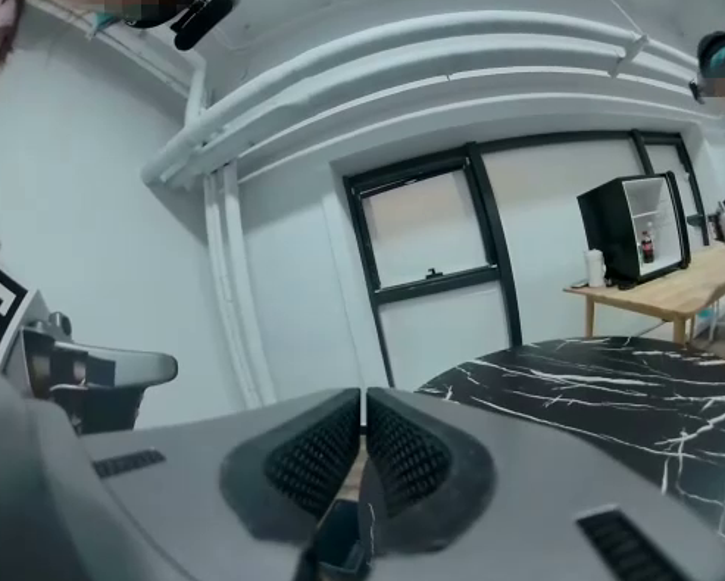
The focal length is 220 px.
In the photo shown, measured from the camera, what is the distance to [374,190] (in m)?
1.47

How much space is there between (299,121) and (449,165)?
0.99 meters

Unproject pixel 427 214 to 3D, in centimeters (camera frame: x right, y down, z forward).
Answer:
(44.7, -52.5, 144.2)

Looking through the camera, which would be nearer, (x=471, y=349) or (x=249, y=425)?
(x=249, y=425)

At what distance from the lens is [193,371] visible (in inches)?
48.13

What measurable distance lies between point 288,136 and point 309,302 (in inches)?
42.20

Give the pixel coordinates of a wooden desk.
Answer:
[678,291]

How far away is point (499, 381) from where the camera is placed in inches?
19.49

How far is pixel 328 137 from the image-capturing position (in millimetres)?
1232

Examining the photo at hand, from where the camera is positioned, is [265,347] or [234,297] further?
[265,347]

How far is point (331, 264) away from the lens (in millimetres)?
1296

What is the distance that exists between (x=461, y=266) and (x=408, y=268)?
0.36m

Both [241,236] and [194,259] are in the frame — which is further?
[194,259]

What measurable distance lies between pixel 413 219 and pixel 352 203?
17.68 inches

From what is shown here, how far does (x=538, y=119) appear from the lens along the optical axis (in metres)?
0.95

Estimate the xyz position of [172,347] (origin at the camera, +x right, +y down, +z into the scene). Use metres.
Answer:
(-1.176, 0.371, 1.119)

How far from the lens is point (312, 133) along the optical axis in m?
1.22

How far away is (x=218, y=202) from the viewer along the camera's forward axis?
123.7 cm
